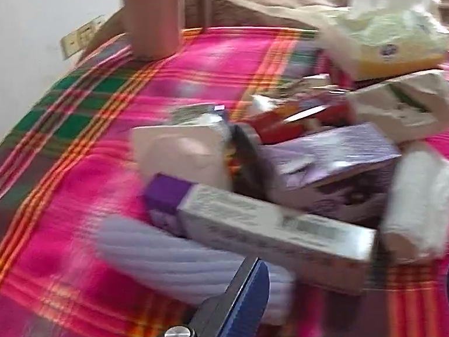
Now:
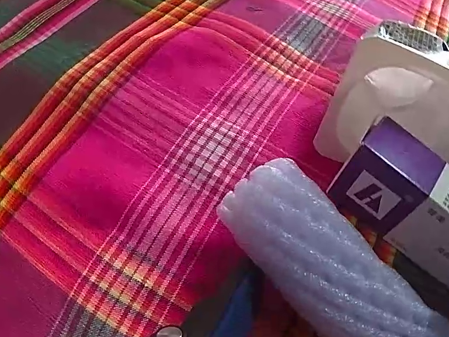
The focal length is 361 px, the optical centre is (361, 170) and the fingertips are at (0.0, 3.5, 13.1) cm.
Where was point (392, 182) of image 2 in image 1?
[163, 206]
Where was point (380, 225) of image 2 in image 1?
[180, 236]
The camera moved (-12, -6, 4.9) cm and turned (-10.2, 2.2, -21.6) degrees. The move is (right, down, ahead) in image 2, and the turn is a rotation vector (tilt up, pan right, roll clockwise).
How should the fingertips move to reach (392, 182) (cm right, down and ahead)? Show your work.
In image 1: (163, 206)
Lens distortion: too large to triangulate
Depth ~ 12.4 cm
Right of the camera = (x - centre x) * depth / focal length = (392 - 361) * 12.4 / 361 = 1.1 cm
Down from the camera = (y - centre y) * depth / focal length = (182 - 170) * 12.4 / 361 = 0.4 cm
Offset = (right, down, depth) - fingertips = (1.1, 0.4, 12.4) - (0.0, 3.5, 13.1) = (1.1, -3.1, -0.7) cm
Between the fingers? no
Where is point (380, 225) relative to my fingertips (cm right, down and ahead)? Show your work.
In image 1: (180, 236)
Lens distortion: too large to triangulate
Depth ~ 13.8 cm
Right of the camera = (x - centre x) * depth / focal length = (380 - 361) * 13.8 / 361 = 0.7 cm
Down from the camera = (y - centre y) * depth / focal length = (225 - 170) * 13.8 / 361 = 2.1 cm
Offset = (right, down, depth) - fingertips = (0.7, 2.1, 13.8) - (0.0, 3.5, 13.1) = (0.7, -1.4, 0.7) cm
Between the fingers? maybe
